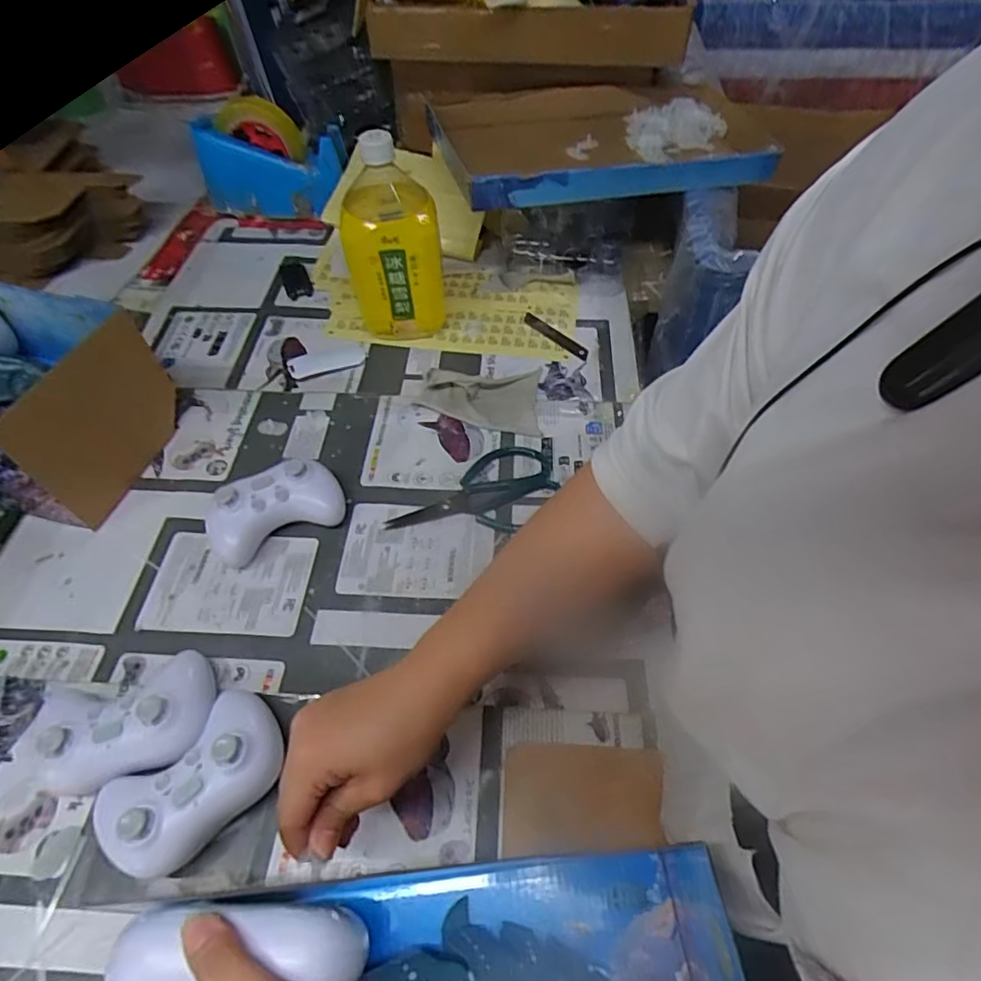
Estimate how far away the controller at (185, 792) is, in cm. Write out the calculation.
Edges: (105, 857), (277, 720)
Physical size ≈ 14.2 cm
Size in the image = √((277 - 105)² + (857 - 720)²) = 220 px
Focal length ≈ 560 px
Depth = focal length × physical size / size in the image = 560 × 14.2 / 220 = 36.1 cm
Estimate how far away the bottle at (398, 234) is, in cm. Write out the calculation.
Edges: (377, 129), (400, 338)
Physical size ≈ 21.7 cm
Size in the image = √((400 - 377)² + (338 - 129)²) = 210 px
Depth = focal length × physical size / size in the image = 560 × 21.7 / 210 = 57.9 cm
